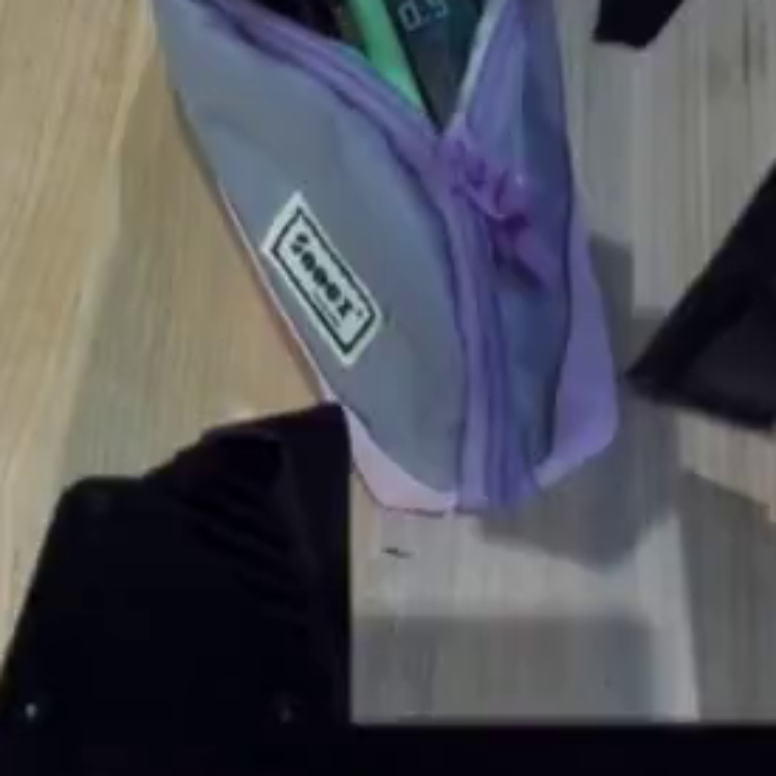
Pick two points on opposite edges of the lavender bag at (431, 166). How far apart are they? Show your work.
Real size ≈ 9.1 cm
Endpoints: (212, 185), (572, 154)
Apparent size = √((572 - 212)² + (185 - 154)²) = 361 px
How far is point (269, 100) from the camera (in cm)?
23.1
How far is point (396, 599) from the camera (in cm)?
27.1
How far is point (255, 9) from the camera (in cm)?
22.5
